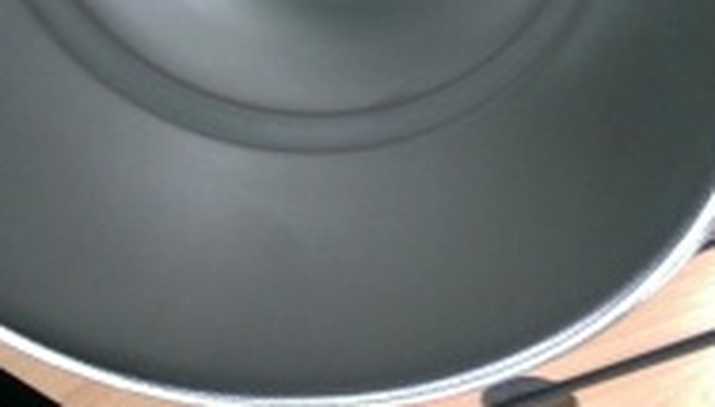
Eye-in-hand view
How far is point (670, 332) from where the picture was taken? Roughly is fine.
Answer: 40 cm
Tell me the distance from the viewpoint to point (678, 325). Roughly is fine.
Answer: 39 cm
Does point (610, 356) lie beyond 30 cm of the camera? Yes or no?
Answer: yes
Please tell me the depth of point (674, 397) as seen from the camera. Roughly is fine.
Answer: 43 cm
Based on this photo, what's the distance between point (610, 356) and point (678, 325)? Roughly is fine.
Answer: 4 cm
